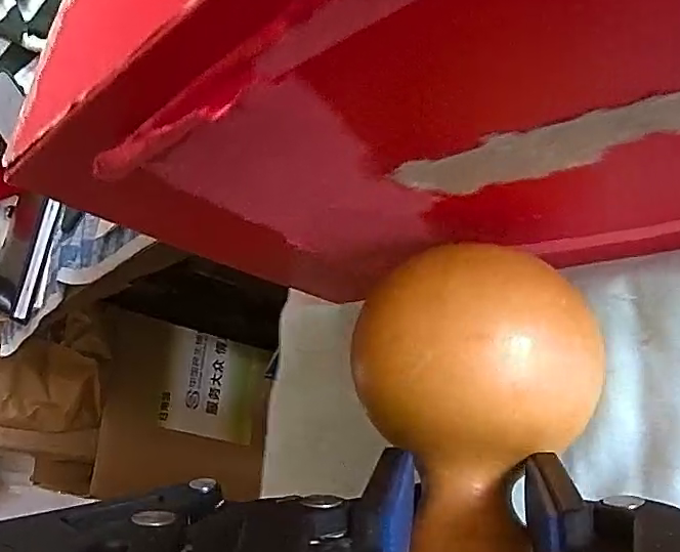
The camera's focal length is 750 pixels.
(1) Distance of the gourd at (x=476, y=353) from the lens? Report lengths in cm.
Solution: ~13.9cm
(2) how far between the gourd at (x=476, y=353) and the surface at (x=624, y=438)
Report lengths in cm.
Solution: ~5.8cm
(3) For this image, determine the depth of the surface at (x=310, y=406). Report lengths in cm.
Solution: ~28.2cm
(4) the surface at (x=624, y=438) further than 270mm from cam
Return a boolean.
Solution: false
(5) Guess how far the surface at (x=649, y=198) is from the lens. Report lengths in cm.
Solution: ~14.8cm
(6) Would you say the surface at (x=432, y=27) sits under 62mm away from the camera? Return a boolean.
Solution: false
